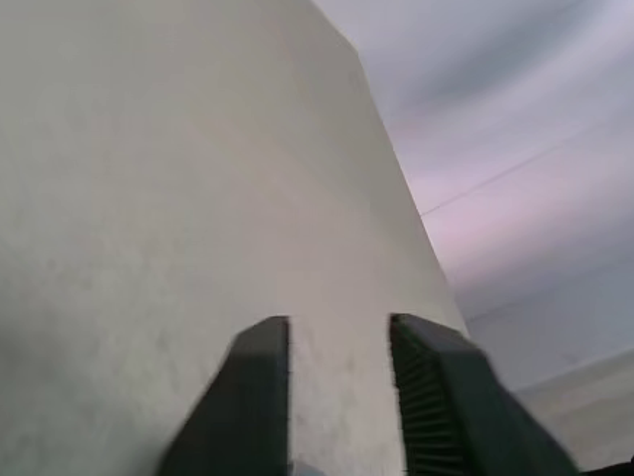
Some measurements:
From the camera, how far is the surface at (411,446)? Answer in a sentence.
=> The surface at (411,446) sits 8.4 centimetres from the camera.
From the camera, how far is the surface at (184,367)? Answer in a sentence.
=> The surface at (184,367) sits 19.0 centimetres from the camera.
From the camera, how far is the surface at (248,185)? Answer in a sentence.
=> The surface at (248,185) sits 30.5 centimetres from the camera.
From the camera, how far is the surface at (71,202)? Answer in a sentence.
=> The surface at (71,202) sits 17.8 centimetres from the camera.
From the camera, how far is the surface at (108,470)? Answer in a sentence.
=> The surface at (108,470) sits 14.2 centimetres from the camera.
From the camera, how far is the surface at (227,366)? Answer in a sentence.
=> The surface at (227,366) sits 8.0 centimetres from the camera.
